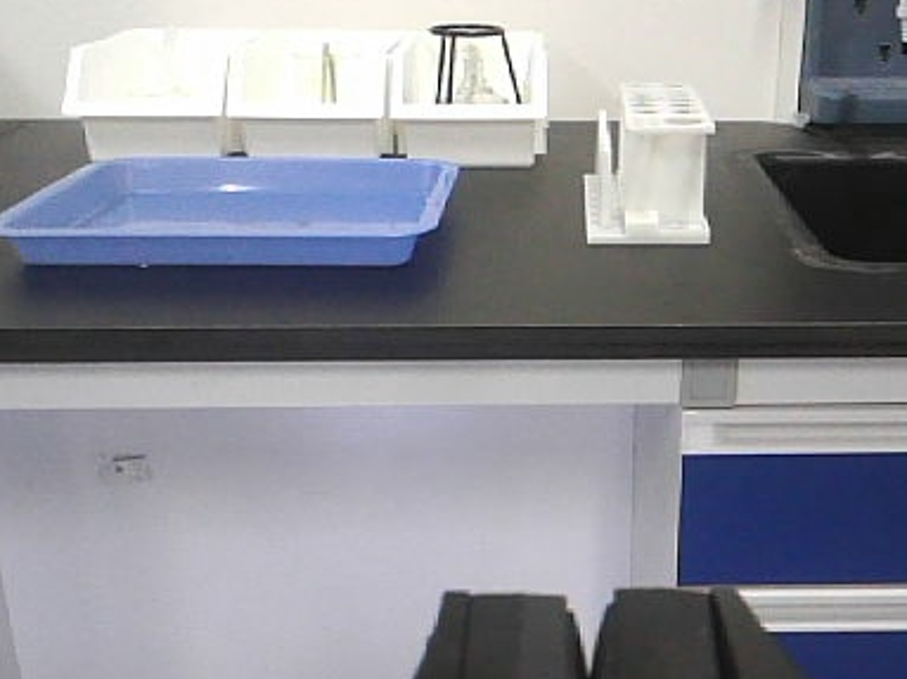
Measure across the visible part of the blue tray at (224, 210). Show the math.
True size ~ 33.3 cm
Endpoints: (5, 210), (441, 210)
Size in the image = 441 - 5 = 436 px
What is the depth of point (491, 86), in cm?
126.4
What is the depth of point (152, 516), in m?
1.22
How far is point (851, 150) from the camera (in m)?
1.28
